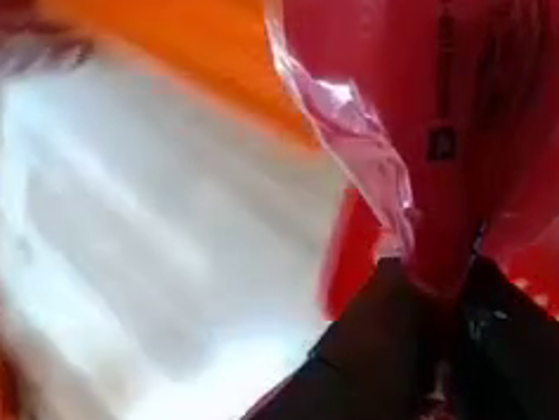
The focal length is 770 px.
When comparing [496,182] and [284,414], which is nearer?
[284,414]

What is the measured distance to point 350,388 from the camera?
0.07m

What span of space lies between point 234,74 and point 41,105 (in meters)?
0.23

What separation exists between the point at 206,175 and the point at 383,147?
0.24 metres

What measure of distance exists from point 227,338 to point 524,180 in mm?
256

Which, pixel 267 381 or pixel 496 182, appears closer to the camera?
pixel 496 182

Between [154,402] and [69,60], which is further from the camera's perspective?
[154,402]

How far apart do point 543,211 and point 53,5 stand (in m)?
0.22

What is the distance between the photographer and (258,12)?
26.9 centimetres

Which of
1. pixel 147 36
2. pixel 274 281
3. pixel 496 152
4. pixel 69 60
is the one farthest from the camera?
pixel 69 60

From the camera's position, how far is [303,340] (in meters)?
0.29

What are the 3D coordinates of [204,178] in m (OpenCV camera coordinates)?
(-0.031, -0.014, 0.324)

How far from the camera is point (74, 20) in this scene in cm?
26.7

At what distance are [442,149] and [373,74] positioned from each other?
1.2cm

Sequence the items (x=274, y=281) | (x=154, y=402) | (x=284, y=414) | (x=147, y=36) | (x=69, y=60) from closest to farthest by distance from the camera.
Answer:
(x=284, y=414), (x=147, y=36), (x=274, y=281), (x=69, y=60), (x=154, y=402)

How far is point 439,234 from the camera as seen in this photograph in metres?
0.09

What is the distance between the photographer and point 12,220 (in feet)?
1.61

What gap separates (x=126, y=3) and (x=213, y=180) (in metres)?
0.08

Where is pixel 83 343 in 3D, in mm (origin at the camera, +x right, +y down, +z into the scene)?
(-108, 74, 446)

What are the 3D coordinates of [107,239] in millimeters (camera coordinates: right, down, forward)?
(-86, 14, 401)

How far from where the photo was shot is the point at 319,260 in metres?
0.28

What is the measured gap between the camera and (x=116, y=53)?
35.8cm

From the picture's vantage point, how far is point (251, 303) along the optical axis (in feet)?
1.03
